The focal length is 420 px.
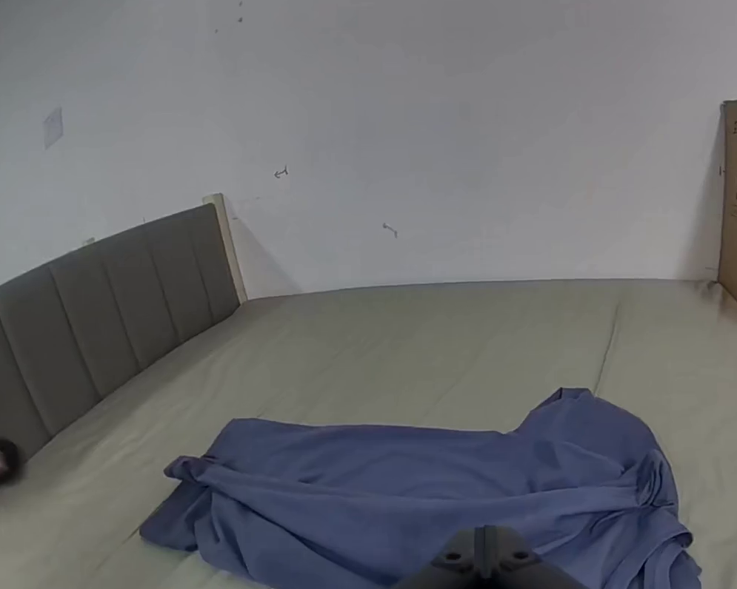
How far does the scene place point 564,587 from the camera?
0.206 feet

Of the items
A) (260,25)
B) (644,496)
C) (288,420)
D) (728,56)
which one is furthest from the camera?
(260,25)

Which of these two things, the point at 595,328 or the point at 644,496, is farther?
the point at 595,328

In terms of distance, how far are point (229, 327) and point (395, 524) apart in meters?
0.965

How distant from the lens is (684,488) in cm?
31.6

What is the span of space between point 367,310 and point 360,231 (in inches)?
11.47

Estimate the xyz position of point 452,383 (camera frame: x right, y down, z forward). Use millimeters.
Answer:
(130, 140, 641)

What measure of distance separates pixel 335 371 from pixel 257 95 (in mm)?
957

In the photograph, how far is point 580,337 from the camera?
0.700 meters

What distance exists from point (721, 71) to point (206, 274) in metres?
1.578

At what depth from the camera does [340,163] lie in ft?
4.005

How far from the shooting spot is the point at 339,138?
1.197 metres

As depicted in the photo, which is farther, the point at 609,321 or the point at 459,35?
the point at 459,35

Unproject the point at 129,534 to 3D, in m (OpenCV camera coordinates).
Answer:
(-0.338, 0.290, 0.450)

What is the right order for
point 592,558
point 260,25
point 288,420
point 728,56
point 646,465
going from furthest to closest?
point 260,25
point 728,56
point 288,420
point 646,465
point 592,558

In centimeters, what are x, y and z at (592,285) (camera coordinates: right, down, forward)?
(55.8, -3.4, 95.7)

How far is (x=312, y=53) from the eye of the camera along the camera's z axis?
3.747 ft

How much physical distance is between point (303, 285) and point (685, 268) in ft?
3.835

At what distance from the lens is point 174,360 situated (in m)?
1.053

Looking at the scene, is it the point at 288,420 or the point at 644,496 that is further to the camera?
the point at 288,420

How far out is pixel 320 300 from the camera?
49.32 inches

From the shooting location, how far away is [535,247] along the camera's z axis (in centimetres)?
107.2

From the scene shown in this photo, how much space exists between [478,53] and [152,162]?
123.4cm
